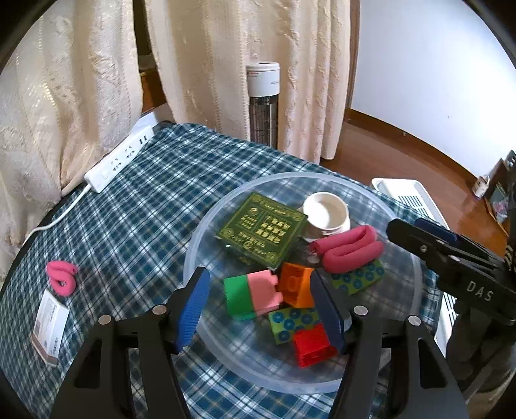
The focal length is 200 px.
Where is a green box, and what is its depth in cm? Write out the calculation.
Position in the image: (263, 228)
Edges: (235, 211), (291, 245)
Apparent size = sqrt((291 - 235)^2 + (245 - 211)^2) = 66 px
Physical size ≈ 6.3 cm
Depth = focal length * physical size / apparent size = 200 * 6.3 / 66 = 19.1 cm
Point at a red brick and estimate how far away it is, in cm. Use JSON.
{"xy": [311, 345], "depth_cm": 11.6}
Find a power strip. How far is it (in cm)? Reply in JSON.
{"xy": [119, 159], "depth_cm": 31.6}
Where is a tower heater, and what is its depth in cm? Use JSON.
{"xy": [263, 102], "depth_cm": 51.9}
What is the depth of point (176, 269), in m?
0.195
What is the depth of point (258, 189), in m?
0.223
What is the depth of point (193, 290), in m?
0.090
